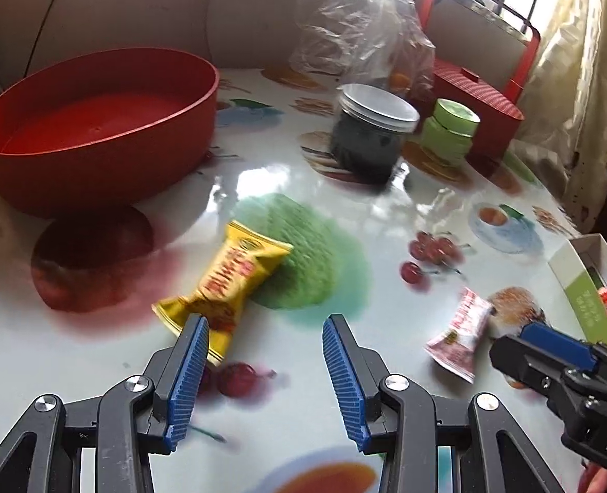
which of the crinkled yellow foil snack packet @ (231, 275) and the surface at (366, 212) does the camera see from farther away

the surface at (366, 212)

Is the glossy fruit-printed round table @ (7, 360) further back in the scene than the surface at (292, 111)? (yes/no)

no

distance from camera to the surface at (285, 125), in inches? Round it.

12in

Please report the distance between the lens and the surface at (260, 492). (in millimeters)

107mm

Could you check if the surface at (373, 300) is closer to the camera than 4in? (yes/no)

no

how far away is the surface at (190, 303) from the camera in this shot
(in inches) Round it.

5in

